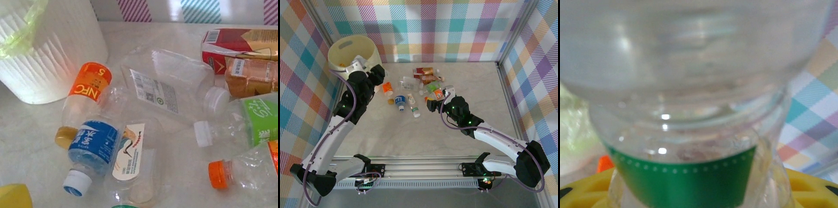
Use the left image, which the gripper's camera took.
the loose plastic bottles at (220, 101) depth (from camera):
33.8 cm.
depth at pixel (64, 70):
50.2 cm.
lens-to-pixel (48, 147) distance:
45.9 cm.
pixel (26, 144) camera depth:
48.1 cm.
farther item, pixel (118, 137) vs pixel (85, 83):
Pixel (85, 83).
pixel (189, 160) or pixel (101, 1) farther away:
Pixel (101, 1).
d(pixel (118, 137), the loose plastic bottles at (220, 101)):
13.7 cm.
